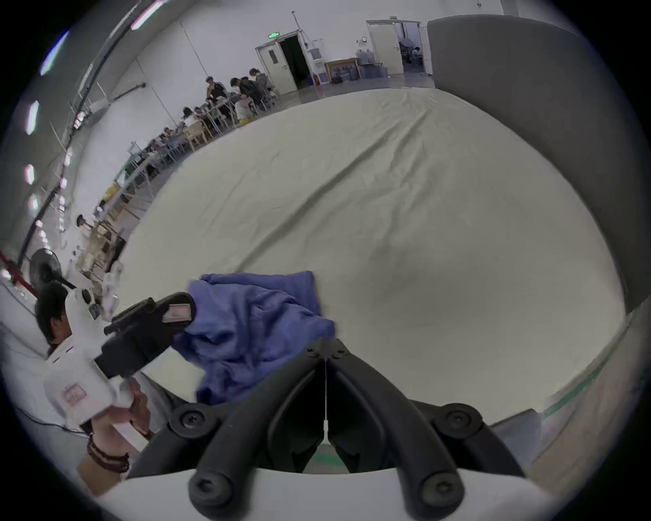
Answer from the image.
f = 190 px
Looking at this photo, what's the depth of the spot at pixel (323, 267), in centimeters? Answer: The depth is 28.2 cm.
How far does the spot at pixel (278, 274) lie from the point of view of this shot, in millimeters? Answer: 285 mm, roughly.
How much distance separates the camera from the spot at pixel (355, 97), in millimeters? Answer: 796 mm.
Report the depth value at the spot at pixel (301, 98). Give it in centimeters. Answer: It's roughly 375.5 cm from the lens.
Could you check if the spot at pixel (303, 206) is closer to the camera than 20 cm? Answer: no
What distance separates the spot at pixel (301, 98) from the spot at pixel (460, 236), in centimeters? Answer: Close to 546.1 cm.
